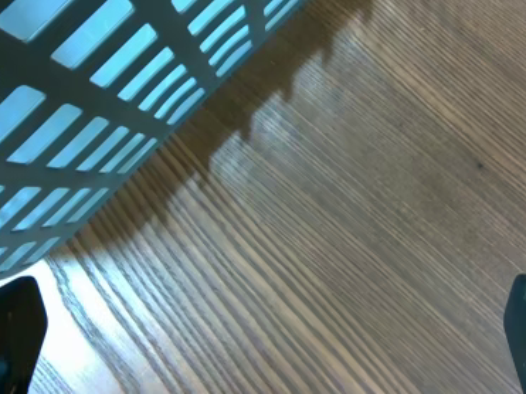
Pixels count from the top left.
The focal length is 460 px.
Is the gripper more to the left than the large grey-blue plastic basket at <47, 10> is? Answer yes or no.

No.

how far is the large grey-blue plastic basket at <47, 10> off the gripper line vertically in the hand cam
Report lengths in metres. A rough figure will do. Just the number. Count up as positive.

0.05

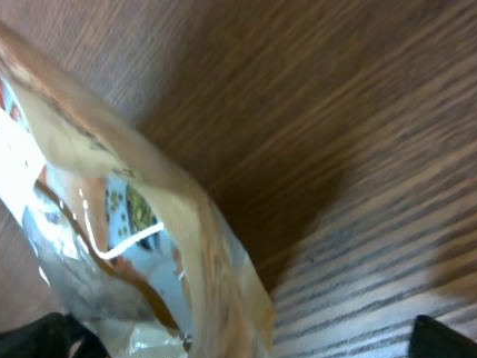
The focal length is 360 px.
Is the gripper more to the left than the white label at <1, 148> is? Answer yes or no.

No.

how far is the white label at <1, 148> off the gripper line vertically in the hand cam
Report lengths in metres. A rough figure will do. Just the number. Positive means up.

0.04

